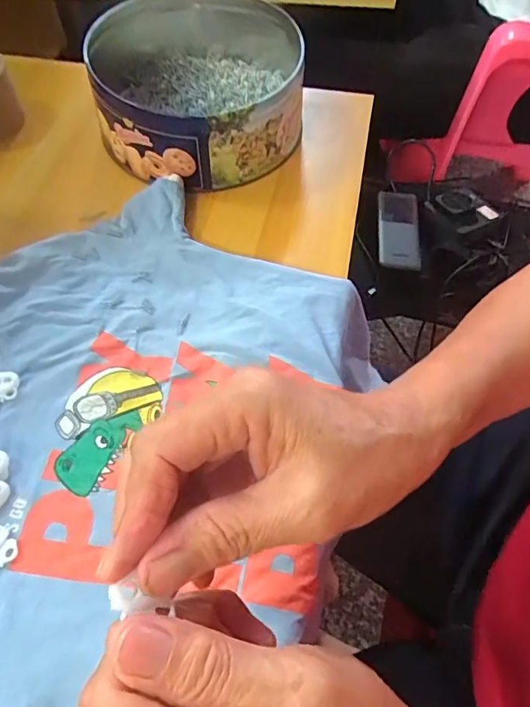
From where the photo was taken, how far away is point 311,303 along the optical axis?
1.156ft

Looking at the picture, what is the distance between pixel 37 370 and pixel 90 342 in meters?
0.039

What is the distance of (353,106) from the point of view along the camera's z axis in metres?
0.484

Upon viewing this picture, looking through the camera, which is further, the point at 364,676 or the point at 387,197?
the point at 387,197

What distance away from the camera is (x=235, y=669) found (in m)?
0.155

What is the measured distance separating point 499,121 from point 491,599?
69.0 cm

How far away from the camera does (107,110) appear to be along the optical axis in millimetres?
392

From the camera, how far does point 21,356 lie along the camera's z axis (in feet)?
1.098

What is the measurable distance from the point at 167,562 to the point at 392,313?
0.489 m

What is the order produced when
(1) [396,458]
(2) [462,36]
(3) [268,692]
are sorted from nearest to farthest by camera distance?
(3) [268,692] < (1) [396,458] < (2) [462,36]

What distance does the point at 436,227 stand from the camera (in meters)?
0.637

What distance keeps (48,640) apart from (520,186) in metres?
1.301

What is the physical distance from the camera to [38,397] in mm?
319

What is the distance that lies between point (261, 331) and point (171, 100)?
284mm

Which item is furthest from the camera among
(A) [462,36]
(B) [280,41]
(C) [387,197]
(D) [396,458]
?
(A) [462,36]

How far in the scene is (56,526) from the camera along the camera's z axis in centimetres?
28.0

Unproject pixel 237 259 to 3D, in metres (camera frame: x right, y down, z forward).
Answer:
(-0.021, -0.072, 0.374)

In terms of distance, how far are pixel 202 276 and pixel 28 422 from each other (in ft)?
0.513

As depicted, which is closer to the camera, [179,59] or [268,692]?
[268,692]

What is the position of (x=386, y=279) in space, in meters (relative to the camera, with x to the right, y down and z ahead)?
(0.151, -0.092, 0.609)

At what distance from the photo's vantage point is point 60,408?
0.315m

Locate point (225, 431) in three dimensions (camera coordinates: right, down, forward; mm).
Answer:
(-14, 27, 172)
